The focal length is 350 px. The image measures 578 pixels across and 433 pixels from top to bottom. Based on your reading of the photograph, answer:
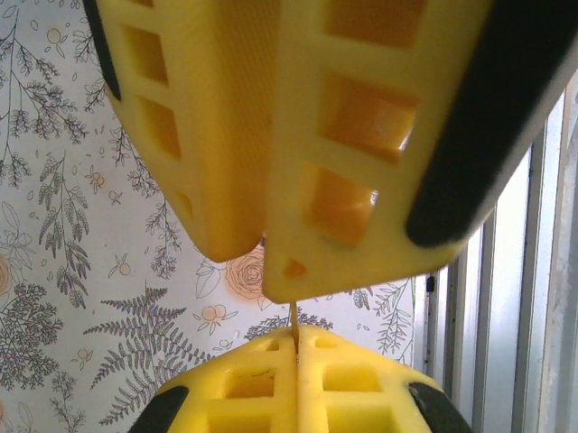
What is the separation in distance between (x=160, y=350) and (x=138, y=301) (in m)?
0.04

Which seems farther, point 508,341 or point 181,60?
point 508,341

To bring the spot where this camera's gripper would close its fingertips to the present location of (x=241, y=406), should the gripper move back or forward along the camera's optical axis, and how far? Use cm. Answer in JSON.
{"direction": "back", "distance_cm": 3.5}

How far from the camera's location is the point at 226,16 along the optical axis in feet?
0.16

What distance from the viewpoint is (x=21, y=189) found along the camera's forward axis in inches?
9.46

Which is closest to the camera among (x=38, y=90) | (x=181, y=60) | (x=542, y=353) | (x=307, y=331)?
(x=181, y=60)

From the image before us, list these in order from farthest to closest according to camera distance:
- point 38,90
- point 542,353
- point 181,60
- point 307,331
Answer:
point 542,353, point 38,90, point 307,331, point 181,60

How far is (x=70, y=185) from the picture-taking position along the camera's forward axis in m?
0.24

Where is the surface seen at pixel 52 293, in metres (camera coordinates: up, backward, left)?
(-0.055, -0.250, 0.172)

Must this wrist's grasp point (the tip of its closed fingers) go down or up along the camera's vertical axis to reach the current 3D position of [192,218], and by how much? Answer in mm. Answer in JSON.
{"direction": "up", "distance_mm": 34}

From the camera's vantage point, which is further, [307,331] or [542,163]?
[542,163]

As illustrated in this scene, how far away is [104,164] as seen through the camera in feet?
0.78

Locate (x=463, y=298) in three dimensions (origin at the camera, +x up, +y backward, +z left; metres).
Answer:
(-0.057, -0.245, -0.121)

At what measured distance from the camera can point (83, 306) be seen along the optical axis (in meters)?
0.25

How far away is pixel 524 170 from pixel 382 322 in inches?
5.55

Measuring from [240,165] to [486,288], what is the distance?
23.9cm

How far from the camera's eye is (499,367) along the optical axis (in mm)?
252

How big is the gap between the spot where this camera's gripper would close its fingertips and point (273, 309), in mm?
158

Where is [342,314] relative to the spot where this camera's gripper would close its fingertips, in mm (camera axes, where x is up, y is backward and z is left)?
(-34, -154, -34)

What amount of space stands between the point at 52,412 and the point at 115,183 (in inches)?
7.17

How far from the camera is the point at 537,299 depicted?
0.25 metres

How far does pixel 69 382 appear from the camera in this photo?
25.9 cm

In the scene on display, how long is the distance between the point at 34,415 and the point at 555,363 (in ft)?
1.27

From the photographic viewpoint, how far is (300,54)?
0.04 meters

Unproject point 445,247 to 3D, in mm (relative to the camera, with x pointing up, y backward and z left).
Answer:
(-3, -39, -17)

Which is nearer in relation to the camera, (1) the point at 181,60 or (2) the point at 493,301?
(1) the point at 181,60

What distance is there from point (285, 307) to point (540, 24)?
236 millimetres
